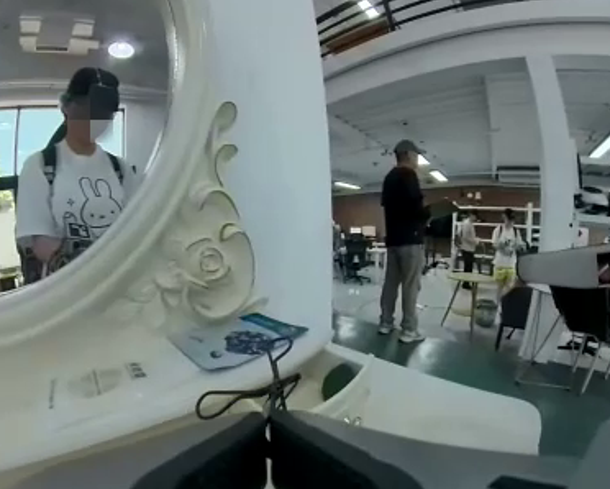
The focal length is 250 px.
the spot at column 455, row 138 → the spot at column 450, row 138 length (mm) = 82
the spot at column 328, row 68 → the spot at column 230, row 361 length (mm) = 3111
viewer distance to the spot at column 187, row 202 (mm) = 283
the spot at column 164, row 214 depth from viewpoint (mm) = 255
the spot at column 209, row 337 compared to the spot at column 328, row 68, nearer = spot at column 209, row 337
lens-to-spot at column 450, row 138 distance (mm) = 3923
